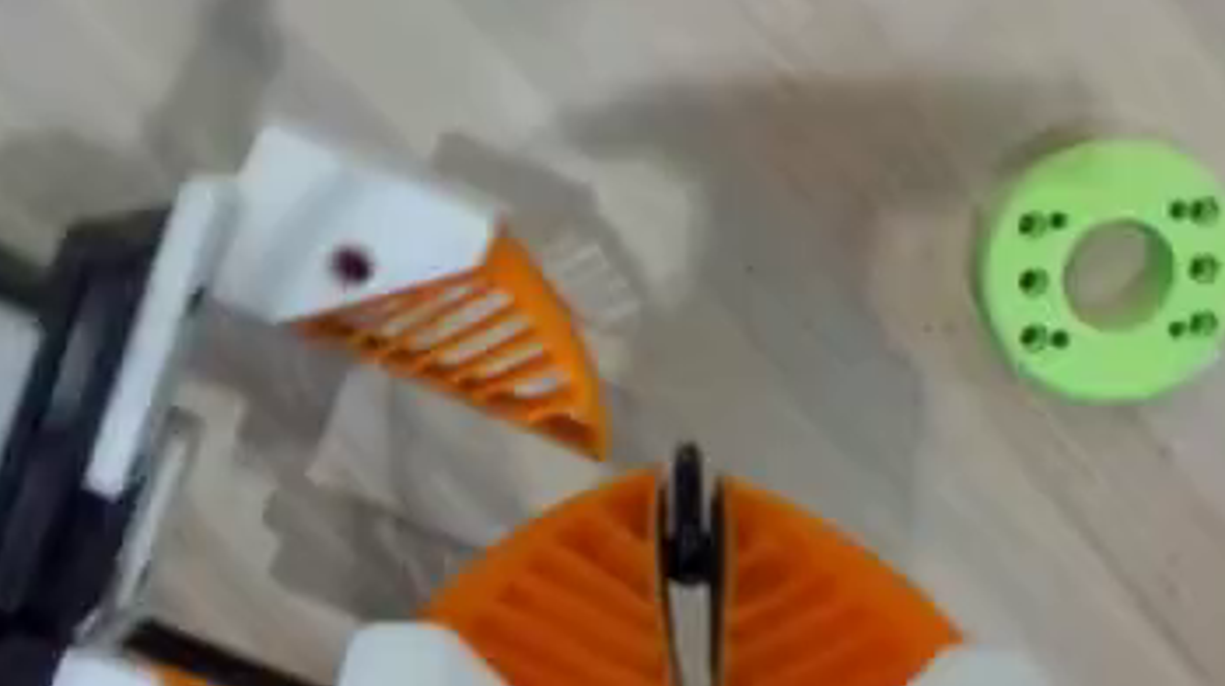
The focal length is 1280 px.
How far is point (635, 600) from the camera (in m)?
0.170
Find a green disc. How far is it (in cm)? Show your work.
Location: (1118, 180)
Edge pixels: (1113, 141), (1113, 400)
Span in pixels = 400 − 141 = 259 px
Real span ≈ 8.7 cm
Distance from the camera = focal length × real span ÷ span in pixels = 1280 × 8.7 ÷ 259 = 43.0 cm
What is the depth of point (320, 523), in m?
0.478
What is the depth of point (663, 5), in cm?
43.2
